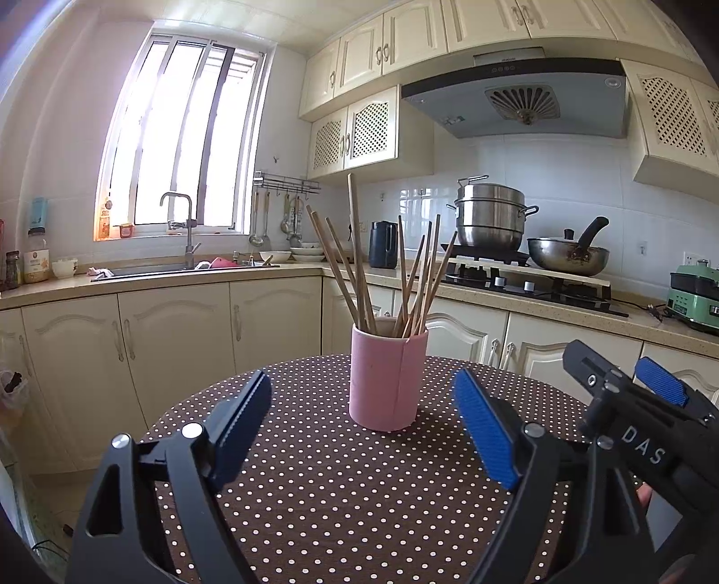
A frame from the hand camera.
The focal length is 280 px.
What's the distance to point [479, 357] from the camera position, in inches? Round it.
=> approx. 30 in
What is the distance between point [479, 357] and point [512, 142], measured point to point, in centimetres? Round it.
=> approx. 107 cm
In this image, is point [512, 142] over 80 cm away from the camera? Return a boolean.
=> true
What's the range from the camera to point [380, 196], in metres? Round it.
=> approx. 1.70 m
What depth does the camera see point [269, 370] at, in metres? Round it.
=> approx. 0.40 m
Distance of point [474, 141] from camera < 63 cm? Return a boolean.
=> false
